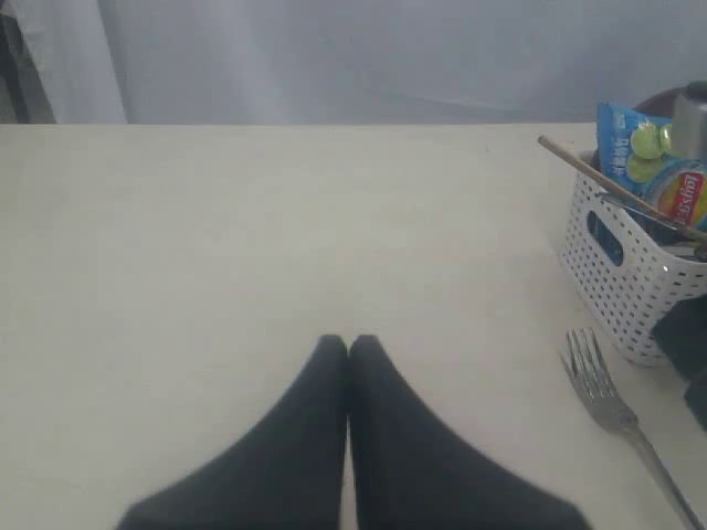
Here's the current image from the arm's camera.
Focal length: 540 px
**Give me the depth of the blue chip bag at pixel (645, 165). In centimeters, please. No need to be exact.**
38 centimeters.

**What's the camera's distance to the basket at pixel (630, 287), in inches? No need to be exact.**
14 inches.

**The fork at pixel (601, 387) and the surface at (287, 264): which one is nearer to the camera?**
The fork at pixel (601, 387).

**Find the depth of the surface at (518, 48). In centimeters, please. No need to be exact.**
77 centimeters.

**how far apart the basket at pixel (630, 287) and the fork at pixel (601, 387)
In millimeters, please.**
66 millimeters.

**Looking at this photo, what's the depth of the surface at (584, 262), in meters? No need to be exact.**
0.41 meters.

